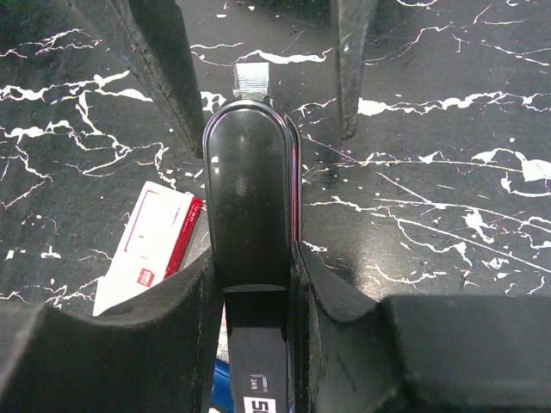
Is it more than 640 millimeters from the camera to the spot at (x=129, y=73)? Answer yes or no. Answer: no
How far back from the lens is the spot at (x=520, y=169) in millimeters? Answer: 202 millimeters
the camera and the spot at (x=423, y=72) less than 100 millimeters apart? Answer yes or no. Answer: no
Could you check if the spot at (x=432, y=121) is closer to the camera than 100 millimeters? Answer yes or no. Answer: no
